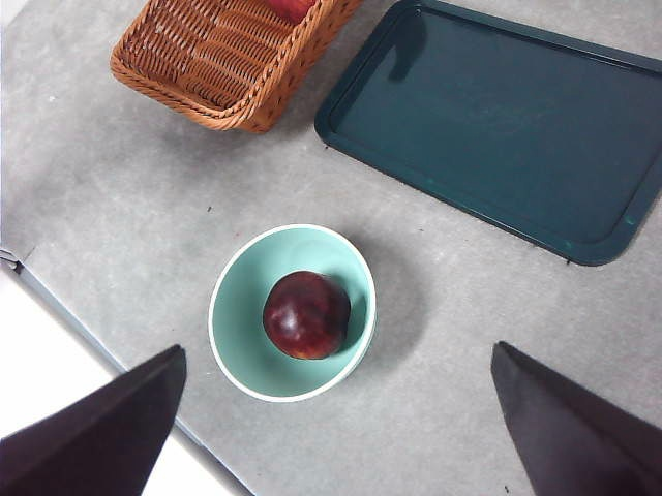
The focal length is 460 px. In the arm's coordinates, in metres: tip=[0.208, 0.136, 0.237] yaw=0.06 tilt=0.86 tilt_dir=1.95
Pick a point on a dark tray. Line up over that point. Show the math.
Dark tray: pixel (497, 120)
Where the gripper would land: (451, 422)
Error right in the image: about 0.057 m
Error up in the image: about 0.221 m
Image right, in the arm's axes = (cos(yaw), sin(yaw)) = (cos(0.06), sin(0.06)) = (0.998, 0.060)
Image up, in the arm's axes = (-sin(yaw), cos(yaw)) = (-0.060, 0.998)
Move = error right * image right + error up * image up = 0.057 * (0.998, 0.060) + 0.221 * (-0.060, 0.998) = (0.044, 0.224) m
Target = tip + move = (0.208, 0.136) + (0.044, 0.224) = (0.252, 0.360) m
Length of the move = sqrt(0.044^2 + 0.224^2) = 0.228 m
Lined up already (within 0.02 m)? 0.228 >= 0.02, so no
